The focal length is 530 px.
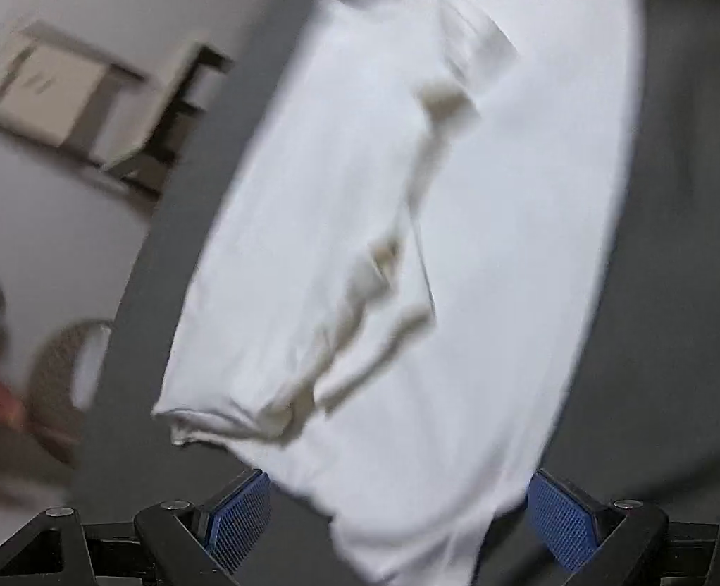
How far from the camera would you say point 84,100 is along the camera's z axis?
1.429 m

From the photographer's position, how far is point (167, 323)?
0.518 m

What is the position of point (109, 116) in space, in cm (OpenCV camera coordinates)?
(-81.8, -59.3, 153.7)

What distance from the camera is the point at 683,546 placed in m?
0.076

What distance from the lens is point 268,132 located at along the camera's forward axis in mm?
523

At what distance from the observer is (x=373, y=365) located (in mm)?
307

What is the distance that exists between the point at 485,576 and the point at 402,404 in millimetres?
103

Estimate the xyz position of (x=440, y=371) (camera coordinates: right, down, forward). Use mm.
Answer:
(42, 41, 275)

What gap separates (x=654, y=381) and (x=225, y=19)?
2.003 meters

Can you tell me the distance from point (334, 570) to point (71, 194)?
1616 millimetres

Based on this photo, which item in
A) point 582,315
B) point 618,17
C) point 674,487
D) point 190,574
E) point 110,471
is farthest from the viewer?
point 110,471

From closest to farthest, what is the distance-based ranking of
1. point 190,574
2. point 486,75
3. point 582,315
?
point 190,574 < point 582,315 < point 486,75

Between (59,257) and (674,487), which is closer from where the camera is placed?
(674,487)

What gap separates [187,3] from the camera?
1.663 meters

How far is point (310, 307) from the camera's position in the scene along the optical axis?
0.362 metres

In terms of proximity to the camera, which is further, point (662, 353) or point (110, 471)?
point (110, 471)

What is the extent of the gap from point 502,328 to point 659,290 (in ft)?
0.265

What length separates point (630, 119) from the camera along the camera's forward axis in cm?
24.8

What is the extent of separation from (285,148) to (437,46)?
169 mm

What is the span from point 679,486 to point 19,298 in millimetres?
1731

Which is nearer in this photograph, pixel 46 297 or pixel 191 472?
pixel 191 472

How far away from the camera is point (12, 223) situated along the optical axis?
4.538ft

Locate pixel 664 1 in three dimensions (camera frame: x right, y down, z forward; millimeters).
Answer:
(185, -192, 260)
